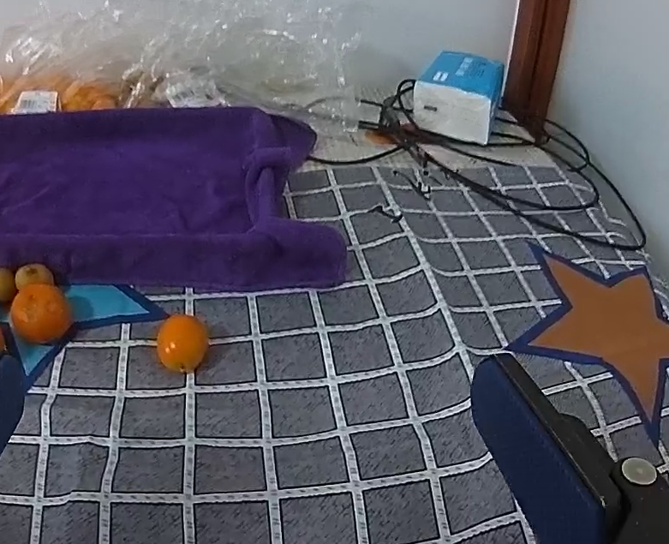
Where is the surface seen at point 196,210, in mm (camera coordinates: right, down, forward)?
(-113, -50, 420)

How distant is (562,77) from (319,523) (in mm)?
644

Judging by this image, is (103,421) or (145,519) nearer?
(145,519)

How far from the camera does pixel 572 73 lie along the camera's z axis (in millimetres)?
622

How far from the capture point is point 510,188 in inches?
19.76

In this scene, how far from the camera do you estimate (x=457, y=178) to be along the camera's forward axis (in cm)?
50.1

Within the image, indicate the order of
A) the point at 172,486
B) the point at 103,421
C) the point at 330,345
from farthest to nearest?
the point at 330,345, the point at 103,421, the point at 172,486

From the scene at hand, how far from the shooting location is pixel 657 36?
17.87 inches

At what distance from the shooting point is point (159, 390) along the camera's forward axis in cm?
29.8

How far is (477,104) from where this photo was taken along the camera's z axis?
0.532 m

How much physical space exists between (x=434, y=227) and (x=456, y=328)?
12.0cm

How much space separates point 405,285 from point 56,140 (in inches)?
14.45

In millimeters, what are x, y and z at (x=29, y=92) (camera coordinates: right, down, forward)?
(-341, -198, 497)

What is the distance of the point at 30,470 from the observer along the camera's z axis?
0.240 meters

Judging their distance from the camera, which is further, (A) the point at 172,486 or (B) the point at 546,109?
(B) the point at 546,109

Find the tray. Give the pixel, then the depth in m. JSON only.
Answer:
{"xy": [101, 195], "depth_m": 0.420}

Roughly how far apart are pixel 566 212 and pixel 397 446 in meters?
0.313

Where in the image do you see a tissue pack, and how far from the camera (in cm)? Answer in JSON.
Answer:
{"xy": [458, 97], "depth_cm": 53.6}

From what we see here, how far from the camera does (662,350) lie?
1.152ft
